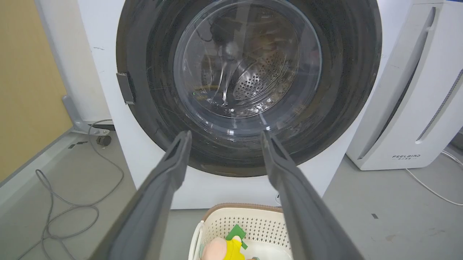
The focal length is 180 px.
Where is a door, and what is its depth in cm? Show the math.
Position in the image: (343, 90)
Edges: (120, 88), (371, 88)
Size in the image = 371 - 120 = 251 px
True size ~ 48.8 cm
Depth = focal length * true size / size in the image = 180 * 48.8 / 251 = 35.0 cm
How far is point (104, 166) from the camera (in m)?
0.812
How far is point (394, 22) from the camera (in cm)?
31.7
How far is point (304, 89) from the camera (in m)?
0.399
